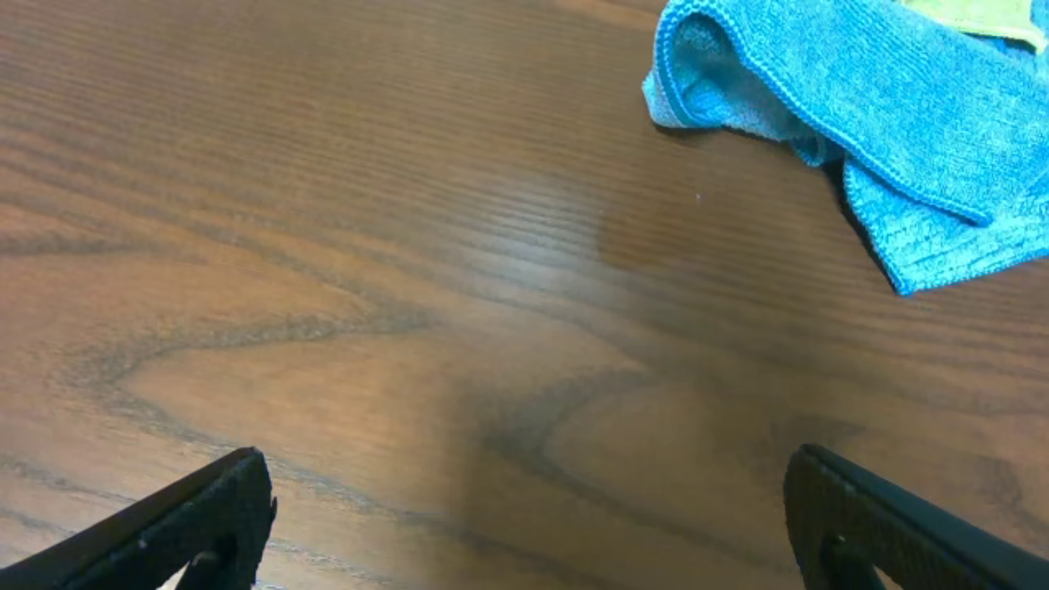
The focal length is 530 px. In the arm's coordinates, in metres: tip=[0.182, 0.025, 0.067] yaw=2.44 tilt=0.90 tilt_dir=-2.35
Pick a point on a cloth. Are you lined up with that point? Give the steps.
Cloth: pixel (840, 76)
Spot straight below the gripper: (493, 520)
Offset right in the picture ≈ 0.121 m
Offset up in the picture ≈ 0.151 m
Picture right, in the arm's axes = (cos(yaw), sin(yaw)) = (cos(2.44), sin(2.44)) = (-0.764, 0.645)
Picture up, in the arm's axes = (-sin(yaw), cos(yaw)) = (-0.645, -0.764)
Move = offset right × picture right + offset up × picture up = 0.121 × (-0.764, 0.645) + 0.151 × (-0.645, -0.764) = (-0.190, -0.037) m
New position = tip + move = (0.182, 0.025) + (-0.190, -0.037) = (-0.008, -0.012) m
Length of the move = √((-0.190)² + (-0.037)²) = 0.194 m
Lined up (within 0.02 m)? 0.194 ≥ 0.02, so no
